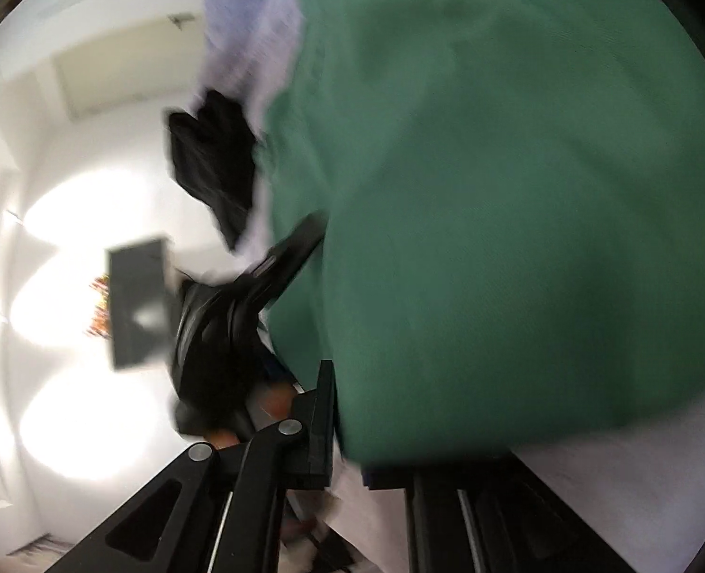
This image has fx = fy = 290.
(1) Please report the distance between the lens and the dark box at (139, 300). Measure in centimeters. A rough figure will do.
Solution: 119
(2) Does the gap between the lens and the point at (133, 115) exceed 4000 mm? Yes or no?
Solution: No
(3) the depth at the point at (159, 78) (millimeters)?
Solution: 1543
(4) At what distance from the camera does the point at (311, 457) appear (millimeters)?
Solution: 72
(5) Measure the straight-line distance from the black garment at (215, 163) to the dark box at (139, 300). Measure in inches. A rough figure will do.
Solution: 45
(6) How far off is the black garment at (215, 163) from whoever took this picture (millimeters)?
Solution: 460
